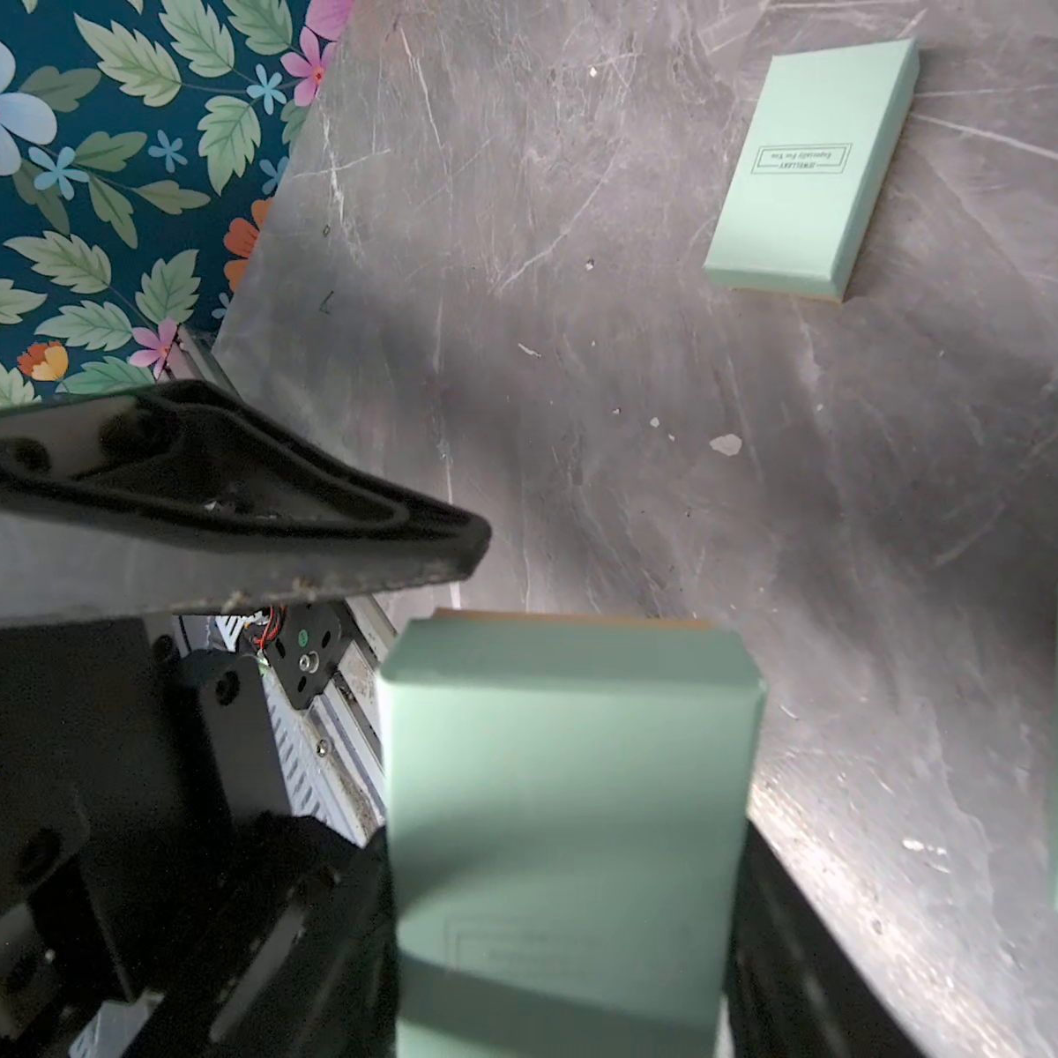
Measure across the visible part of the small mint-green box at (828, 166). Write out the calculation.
Actual size ~ 5.2 cm
Edge pixels: (746, 139), (880, 184)
Apparent size = sqrt((880 - 746)**2 + (184 - 139)**2) = 141 px
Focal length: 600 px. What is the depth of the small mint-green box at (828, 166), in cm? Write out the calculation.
Distance = focal length * actual size / apparent size = 600 * 5.2 / 141 = 22.1 cm
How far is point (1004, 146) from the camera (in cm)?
20.4
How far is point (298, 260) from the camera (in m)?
0.483
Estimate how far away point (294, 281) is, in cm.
48.3
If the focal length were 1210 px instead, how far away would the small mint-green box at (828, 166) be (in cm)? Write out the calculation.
Distance = focal length * actual size / apparent size = 1210 * 5.2 / 141 = 44.6 cm
